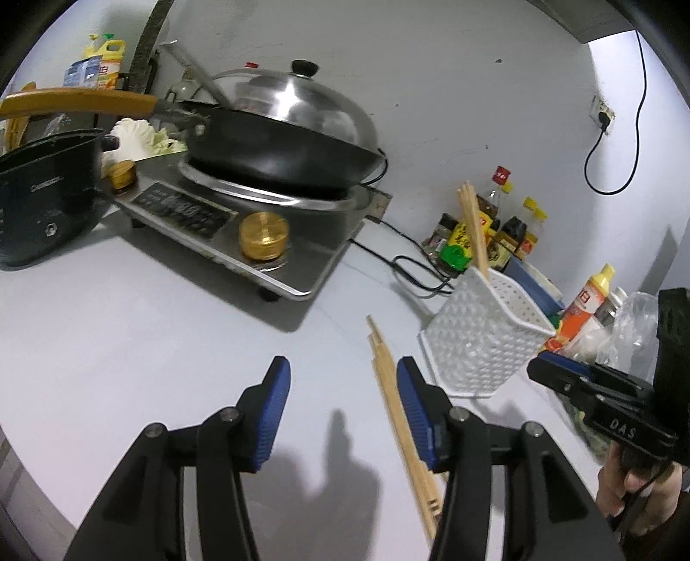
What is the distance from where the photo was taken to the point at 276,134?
0.701 ft

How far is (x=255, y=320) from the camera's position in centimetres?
24.7

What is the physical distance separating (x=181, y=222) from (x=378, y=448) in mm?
266

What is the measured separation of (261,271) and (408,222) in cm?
50.6

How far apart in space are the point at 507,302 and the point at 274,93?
37.8cm

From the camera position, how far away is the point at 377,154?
28.9cm

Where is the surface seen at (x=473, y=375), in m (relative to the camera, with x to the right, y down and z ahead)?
(0.134, 0.082, 0.237)

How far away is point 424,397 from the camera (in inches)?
3.48

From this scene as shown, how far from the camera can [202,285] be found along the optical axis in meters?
0.255

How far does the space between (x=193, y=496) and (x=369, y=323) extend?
25.5 centimetres

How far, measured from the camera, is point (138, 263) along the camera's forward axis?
0.771ft

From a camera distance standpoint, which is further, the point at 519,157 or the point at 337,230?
the point at 519,157

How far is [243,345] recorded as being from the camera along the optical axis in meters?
0.220

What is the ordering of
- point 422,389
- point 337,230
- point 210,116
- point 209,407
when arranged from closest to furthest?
point 422,389
point 209,407
point 210,116
point 337,230

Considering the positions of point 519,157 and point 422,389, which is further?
point 519,157

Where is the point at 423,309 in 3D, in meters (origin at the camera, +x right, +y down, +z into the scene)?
(0.122, 0.022, 0.385)

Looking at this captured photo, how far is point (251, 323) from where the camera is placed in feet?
0.795
